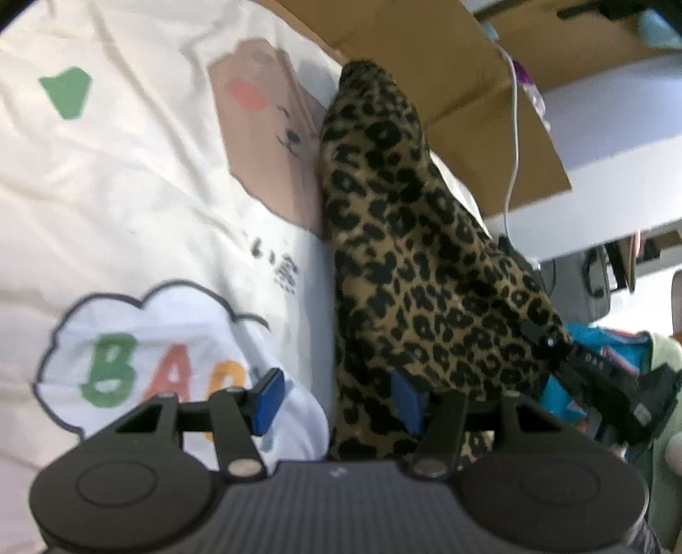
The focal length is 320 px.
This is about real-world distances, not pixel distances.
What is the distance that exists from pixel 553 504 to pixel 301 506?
47 mm

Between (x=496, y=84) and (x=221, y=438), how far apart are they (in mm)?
602

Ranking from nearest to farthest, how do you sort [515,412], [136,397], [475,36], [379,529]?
[379,529] → [515,412] → [136,397] → [475,36]

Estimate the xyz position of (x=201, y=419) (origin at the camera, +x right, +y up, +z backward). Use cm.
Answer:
(-4.4, -3.9, -8.7)

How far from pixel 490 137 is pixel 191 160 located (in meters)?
0.556

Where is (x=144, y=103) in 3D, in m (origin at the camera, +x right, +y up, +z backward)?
(-0.123, 0.119, -0.141)

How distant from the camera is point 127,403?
113mm

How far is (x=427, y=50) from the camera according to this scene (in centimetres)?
39.9

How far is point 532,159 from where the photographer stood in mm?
524

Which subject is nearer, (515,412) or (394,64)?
(515,412)

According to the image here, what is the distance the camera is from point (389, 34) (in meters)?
0.387

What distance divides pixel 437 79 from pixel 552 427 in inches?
22.17

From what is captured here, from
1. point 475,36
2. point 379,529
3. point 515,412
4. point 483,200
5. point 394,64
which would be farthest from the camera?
point 483,200

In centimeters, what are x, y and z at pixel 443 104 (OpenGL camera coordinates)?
(18.0, 34.5, -48.1)

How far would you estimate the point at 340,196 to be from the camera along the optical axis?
0.242 m

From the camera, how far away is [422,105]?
0.493 metres

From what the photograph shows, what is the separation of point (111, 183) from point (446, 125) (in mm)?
566

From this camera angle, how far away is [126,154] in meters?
0.133

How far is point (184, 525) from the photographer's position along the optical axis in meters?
0.039

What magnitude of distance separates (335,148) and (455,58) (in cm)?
36.1

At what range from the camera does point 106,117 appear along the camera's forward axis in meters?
0.121

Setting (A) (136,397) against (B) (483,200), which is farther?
(B) (483,200)

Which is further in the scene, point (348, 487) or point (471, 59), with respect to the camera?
point (471, 59)
